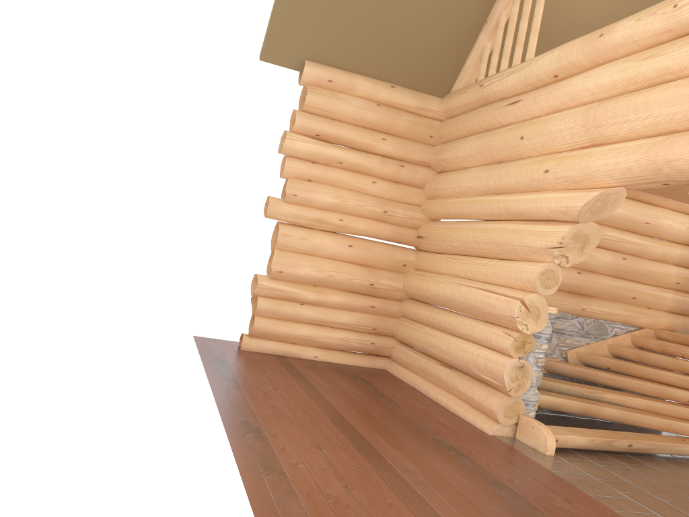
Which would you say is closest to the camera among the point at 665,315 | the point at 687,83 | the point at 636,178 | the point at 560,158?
the point at 687,83

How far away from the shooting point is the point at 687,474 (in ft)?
21.3

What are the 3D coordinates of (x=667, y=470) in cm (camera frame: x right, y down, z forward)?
(351, 230, 647)

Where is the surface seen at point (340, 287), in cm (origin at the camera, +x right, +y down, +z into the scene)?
(-7, 45, 918)

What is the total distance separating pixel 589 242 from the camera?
6312 millimetres

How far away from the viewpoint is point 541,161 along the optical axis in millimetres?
6630

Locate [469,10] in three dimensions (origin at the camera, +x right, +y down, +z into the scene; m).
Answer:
(1.81, -3.57, 8.58)

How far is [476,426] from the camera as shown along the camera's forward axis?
6.82 meters

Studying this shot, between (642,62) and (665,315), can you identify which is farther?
(665,315)

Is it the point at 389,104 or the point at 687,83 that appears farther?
the point at 389,104

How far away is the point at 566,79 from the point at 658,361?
4107 mm

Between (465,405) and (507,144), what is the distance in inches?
128

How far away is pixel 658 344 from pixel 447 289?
3.15 m

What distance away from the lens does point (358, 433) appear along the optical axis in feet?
18.6

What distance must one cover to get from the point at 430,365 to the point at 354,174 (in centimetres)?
307

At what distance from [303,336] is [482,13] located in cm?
541

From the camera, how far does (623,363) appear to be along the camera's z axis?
810cm

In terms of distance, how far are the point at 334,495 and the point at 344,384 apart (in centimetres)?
369

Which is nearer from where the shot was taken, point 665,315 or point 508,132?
point 508,132

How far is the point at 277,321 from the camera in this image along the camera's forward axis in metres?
8.93

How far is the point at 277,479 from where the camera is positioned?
13.7 ft

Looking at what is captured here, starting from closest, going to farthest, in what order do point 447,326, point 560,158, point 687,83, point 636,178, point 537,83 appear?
point 687,83 → point 636,178 → point 560,158 → point 537,83 → point 447,326

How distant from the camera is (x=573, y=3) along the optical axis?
8.69 metres
